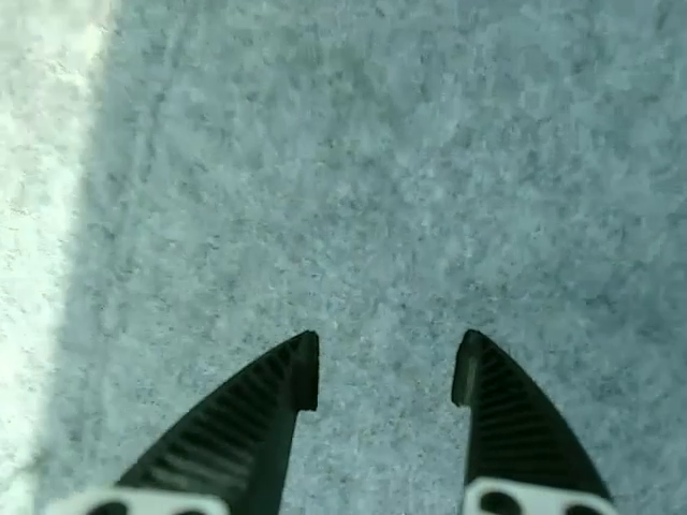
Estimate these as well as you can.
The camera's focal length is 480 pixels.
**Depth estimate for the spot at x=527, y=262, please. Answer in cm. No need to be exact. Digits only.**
14

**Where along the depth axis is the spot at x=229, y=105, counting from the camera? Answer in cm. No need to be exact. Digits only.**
14

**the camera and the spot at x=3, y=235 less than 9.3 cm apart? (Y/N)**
N

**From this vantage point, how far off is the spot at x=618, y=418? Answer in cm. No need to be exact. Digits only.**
16

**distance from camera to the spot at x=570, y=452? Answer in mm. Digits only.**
85

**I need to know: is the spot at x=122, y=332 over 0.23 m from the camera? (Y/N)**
N

